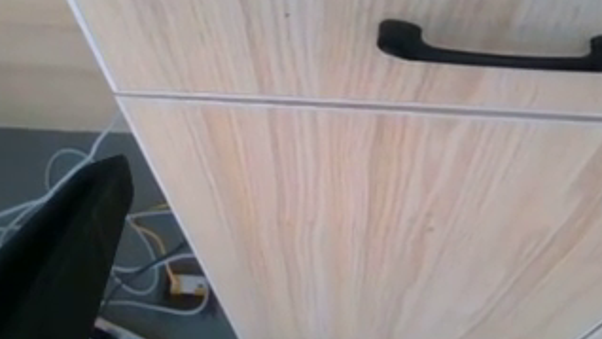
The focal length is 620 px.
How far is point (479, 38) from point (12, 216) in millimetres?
1005

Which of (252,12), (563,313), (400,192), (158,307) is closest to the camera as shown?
(252,12)

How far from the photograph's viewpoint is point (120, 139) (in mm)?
1183

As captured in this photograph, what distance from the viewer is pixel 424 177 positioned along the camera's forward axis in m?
0.433

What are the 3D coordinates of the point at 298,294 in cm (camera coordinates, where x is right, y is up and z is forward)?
(-0.3, -13.2, 65.4)

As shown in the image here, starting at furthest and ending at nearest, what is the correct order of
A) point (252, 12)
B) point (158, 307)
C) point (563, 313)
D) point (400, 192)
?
1. point (158, 307)
2. point (563, 313)
3. point (400, 192)
4. point (252, 12)

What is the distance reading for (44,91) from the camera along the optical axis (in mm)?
1092

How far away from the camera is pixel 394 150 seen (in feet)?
1.337

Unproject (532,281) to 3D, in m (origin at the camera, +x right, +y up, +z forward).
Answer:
(0.222, -0.107, 0.583)

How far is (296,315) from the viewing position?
711 millimetres

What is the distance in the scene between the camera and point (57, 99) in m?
1.110

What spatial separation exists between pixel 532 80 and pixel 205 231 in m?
0.304

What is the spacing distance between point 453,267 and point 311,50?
31.3cm

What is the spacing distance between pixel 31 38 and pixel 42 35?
0.022 meters

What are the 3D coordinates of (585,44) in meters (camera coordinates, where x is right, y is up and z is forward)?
(0.145, 0.063, 0.312)

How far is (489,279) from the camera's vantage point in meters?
0.586

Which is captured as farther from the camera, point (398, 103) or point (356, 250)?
point (356, 250)

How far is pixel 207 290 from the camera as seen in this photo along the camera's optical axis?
1048 mm

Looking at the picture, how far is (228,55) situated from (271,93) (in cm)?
3.8

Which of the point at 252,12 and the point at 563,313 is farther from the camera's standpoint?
the point at 563,313

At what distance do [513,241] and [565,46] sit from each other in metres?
0.237

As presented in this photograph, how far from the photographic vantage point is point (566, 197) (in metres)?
0.444

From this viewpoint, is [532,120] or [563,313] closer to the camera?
[532,120]
